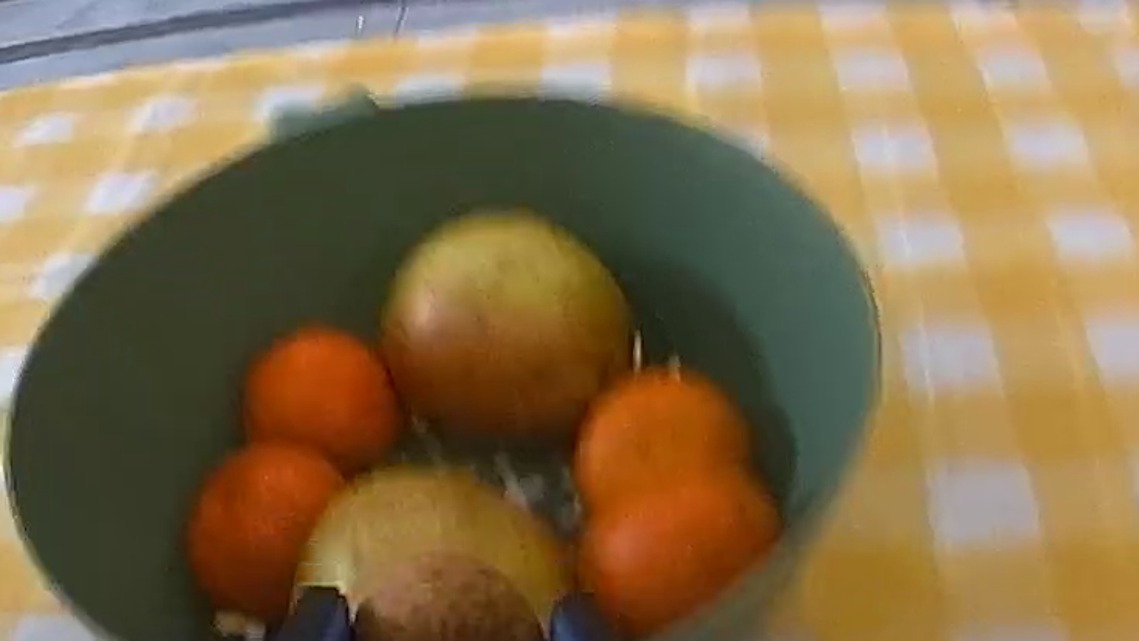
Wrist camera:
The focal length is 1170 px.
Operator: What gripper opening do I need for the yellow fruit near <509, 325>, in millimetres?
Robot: 67 mm
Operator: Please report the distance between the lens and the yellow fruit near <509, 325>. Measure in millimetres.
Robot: 297 mm
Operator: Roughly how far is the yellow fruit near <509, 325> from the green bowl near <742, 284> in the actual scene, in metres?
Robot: 0.063 m
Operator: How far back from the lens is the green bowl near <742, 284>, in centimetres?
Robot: 29.9 cm
